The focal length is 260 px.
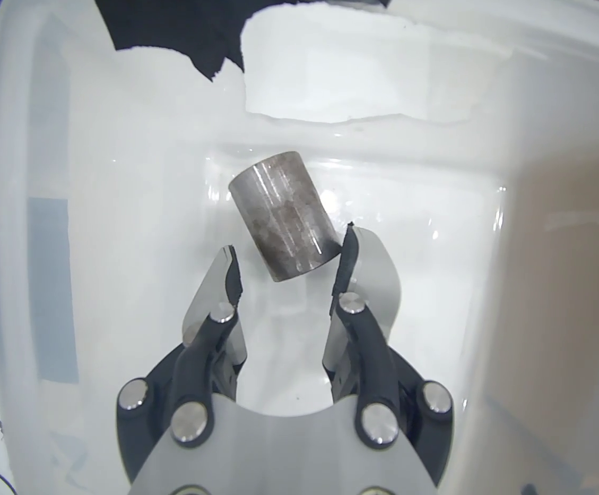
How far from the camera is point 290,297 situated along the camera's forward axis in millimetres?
148

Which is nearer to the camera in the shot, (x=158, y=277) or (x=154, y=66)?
(x=154, y=66)

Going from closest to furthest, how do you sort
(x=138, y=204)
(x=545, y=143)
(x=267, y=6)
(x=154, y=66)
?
(x=267, y=6) → (x=154, y=66) → (x=545, y=143) → (x=138, y=204)

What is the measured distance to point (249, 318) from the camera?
15.0 centimetres

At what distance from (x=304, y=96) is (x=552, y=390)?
0.164m

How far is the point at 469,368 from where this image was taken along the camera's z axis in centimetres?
15.0

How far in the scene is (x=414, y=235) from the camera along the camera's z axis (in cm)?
14.2

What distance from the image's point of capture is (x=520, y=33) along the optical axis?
4.7 cm

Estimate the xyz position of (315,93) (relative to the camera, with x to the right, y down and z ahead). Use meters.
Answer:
(0.005, -0.051, 0.082)

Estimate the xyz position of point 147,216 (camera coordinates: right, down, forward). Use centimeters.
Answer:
(-8.8, -1.8, 14.4)

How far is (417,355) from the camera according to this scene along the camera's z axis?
0.492ft

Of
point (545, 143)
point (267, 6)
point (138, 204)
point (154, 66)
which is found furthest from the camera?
point (138, 204)

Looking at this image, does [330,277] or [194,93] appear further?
[330,277]

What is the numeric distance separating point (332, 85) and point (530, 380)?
6.34 inches

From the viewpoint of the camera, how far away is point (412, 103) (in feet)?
0.267

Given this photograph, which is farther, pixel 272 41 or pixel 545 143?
pixel 545 143

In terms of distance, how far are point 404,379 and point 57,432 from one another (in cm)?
24.0

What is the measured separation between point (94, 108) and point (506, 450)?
299 mm

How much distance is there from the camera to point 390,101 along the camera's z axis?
0.082 meters

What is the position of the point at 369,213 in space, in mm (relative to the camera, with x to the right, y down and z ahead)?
(38, -19, 142)

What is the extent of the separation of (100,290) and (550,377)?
243mm

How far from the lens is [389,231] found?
0.142 meters

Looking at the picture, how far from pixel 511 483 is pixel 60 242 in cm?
28.9
